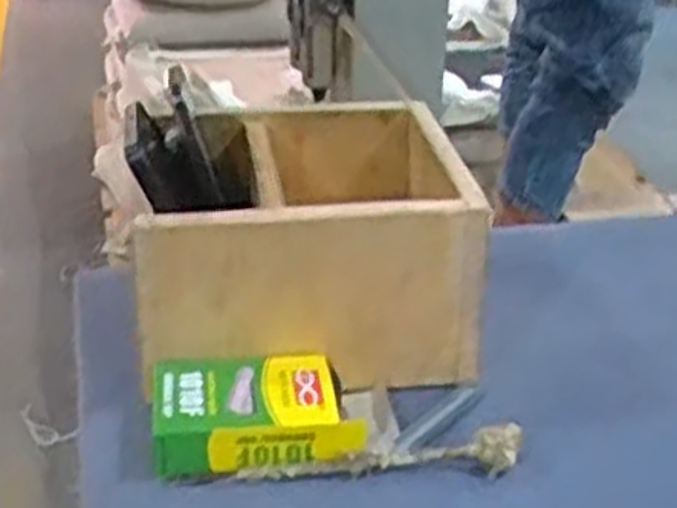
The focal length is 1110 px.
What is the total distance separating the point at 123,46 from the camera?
2497mm

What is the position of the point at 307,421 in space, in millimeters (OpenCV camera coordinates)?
(-18, 99, 655)

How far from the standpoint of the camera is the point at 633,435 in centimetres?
72.5

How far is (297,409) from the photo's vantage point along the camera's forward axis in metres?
0.655

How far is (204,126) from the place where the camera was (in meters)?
0.818

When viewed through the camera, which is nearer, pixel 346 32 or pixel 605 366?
pixel 605 366

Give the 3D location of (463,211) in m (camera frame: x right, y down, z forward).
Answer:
(0.077, -0.026, 0.683)

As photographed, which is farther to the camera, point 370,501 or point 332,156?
point 332,156

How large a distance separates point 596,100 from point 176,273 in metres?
0.893

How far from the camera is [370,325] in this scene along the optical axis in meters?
0.708

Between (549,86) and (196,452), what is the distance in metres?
0.987

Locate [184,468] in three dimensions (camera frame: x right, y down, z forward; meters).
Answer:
(-0.091, 0.126, 0.651)

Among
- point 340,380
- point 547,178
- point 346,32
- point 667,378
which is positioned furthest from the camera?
point 547,178

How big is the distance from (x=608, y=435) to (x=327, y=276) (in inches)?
8.32

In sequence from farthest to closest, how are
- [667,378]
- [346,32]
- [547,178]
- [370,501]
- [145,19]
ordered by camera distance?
[145,19] → [547,178] → [346,32] → [667,378] → [370,501]

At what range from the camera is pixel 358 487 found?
644 mm

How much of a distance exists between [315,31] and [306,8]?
1.17 inches

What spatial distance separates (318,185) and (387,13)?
0.657 m

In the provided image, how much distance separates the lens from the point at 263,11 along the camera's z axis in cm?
249.8

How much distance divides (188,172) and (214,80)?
144.2 cm

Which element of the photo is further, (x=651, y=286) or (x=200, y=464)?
(x=651, y=286)

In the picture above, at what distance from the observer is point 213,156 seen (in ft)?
2.717

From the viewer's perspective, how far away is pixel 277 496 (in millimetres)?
639
